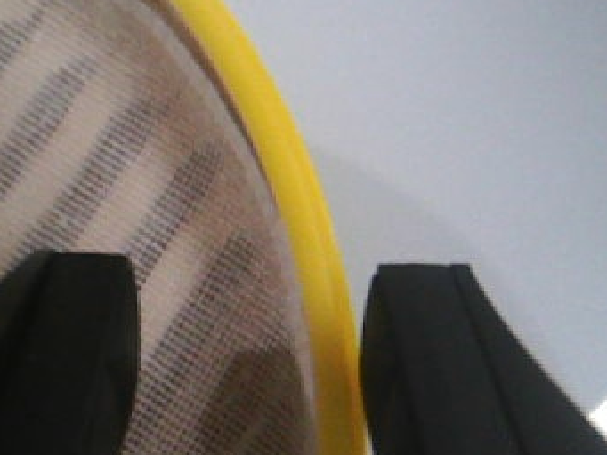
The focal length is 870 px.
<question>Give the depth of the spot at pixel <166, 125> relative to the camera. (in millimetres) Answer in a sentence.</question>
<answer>Seen from the camera, the spot at pixel <166, 125> lies at a depth of 204 millimetres.</answer>
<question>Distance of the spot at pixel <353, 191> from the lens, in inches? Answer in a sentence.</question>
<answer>In this image, the depth of the spot at pixel <353, 191> is roughly 10.0 inches.</answer>
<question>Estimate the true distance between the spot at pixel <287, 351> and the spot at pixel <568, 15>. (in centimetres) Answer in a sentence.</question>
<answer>Measured point to point, the spot at pixel <287, 351> and the spot at pixel <568, 15> are 13.9 centimetres apart.</answer>
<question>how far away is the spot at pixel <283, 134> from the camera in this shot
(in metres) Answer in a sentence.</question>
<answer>In this image, the depth of the spot at pixel <283, 134> is roughly 0.166 metres.</answer>
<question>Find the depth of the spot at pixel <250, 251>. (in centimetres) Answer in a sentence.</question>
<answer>The spot at pixel <250, 251> sits 19.9 centimetres from the camera.</answer>
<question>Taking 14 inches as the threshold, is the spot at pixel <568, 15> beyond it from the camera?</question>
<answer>No.</answer>
